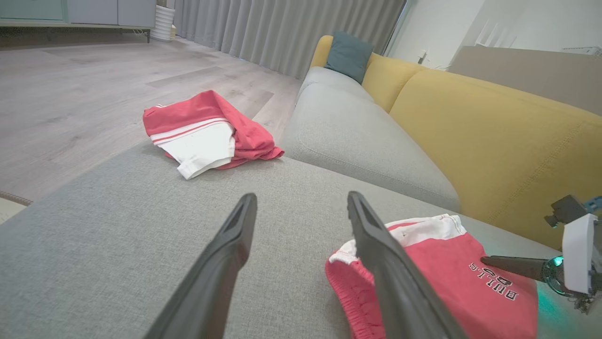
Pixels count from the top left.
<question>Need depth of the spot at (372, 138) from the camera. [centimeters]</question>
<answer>75.0 centimeters</answer>
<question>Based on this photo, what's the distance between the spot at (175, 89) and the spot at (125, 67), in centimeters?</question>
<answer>44.8 centimeters</answer>
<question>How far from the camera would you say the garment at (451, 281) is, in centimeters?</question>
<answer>27.1 centimeters</answer>
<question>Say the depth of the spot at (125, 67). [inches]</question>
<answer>63.3 inches</answer>
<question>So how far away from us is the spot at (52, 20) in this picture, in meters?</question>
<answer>1.413 meters</answer>
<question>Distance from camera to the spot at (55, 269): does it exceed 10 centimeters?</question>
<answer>yes</answer>
